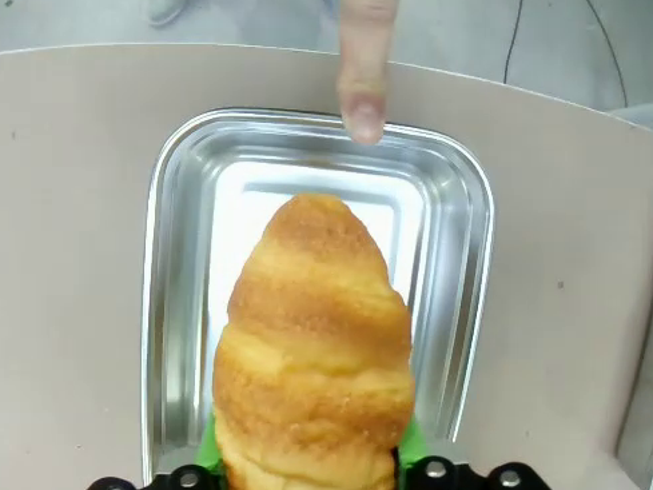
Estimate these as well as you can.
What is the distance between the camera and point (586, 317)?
24.3 centimetres

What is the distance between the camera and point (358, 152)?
21.1 centimetres

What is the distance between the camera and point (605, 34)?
112.9 centimetres

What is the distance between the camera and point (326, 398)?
10.1 centimetres

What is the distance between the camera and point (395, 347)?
11.1 centimetres

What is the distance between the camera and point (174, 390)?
20.4 centimetres

